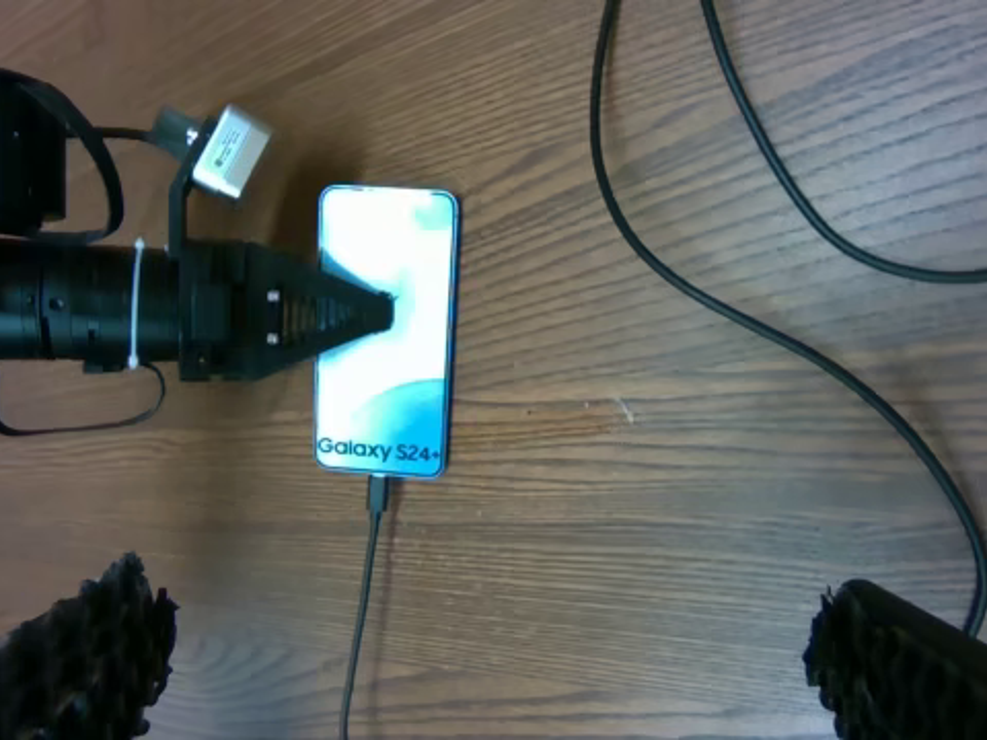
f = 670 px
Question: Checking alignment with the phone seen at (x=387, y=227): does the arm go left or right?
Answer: left

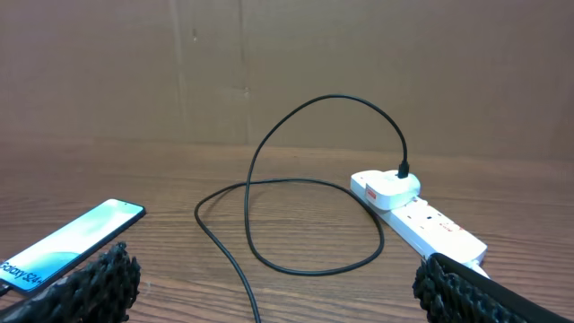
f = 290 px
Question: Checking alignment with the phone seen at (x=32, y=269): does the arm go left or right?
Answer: left

